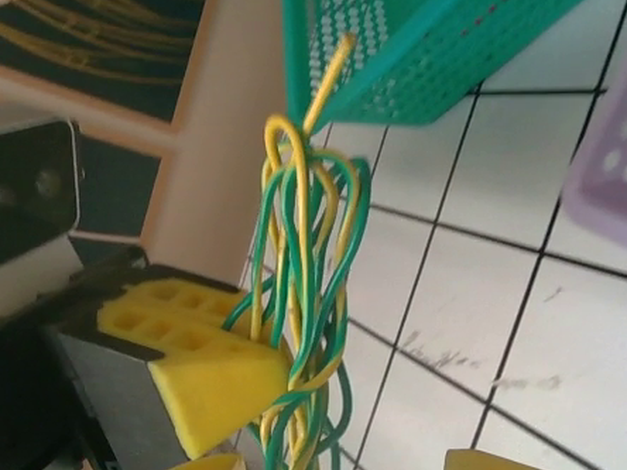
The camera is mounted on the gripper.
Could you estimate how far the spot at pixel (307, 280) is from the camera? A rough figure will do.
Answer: Estimated at 15 cm.
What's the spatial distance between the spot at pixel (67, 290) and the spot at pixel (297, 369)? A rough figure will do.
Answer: Just about 9 cm.
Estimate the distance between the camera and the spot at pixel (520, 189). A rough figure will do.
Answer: About 36 cm from the camera.
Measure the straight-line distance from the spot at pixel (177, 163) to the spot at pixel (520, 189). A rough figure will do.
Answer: approx 47 cm
